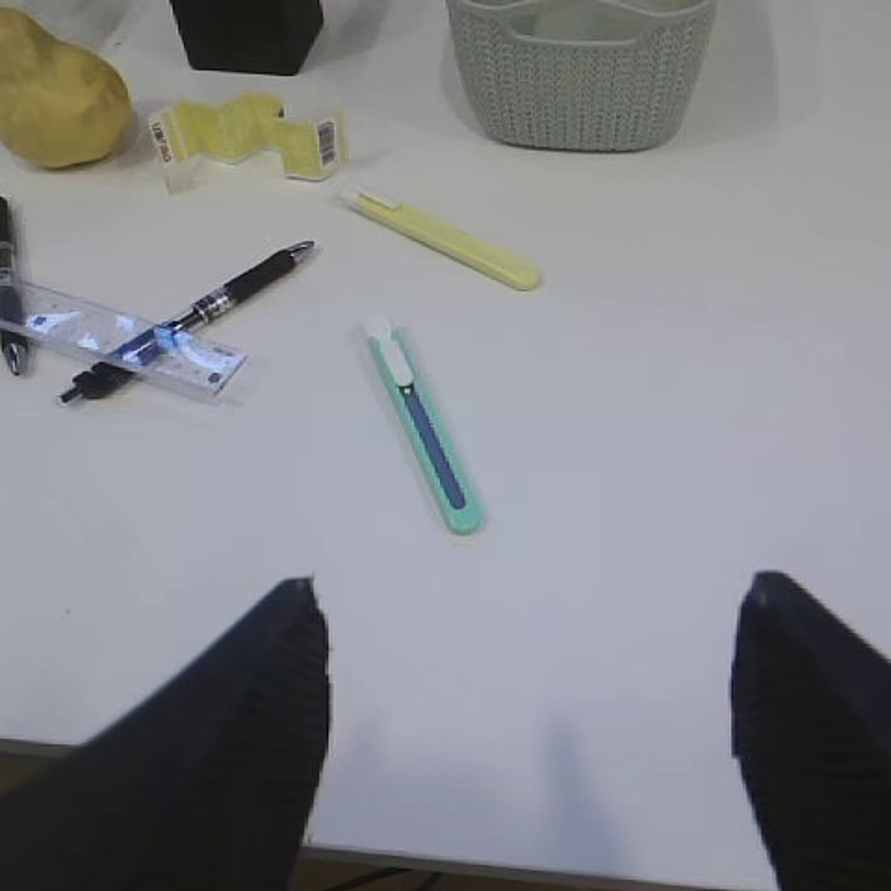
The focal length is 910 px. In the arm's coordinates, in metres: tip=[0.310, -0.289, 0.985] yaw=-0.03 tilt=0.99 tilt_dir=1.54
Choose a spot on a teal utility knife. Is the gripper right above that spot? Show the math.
Teal utility knife: pixel (409, 394)
Spot straight below the gripper: (520, 839)
Error right in the picture ≈ -0.049 m
Error up in the picture ≈ 0.188 m
Picture right, in the arm's axes = (cos(yaw), sin(yaw)) = (cos(-0.03), sin(-0.03)) = (1.000, -0.030)
Picture up, in the arm's axes = (-sin(yaw), cos(yaw)) = (0.030, 1.000)
Move = error right * picture right + error up * picture up = -0.049 * (1.000, -0.030) + 0.188 * (0.030, 1.000) = (-0.043, 0.189) m
Goal = tip + move = (0.310, -0.289) + (-0.043, 0.189) = (0.267, -0.100) m
Length of the move = sqrt((-0.043)^2 + 0.189^2) = 0.194 m
Lined up (within 0.02 m)? 0.194 >= 0.02, so no
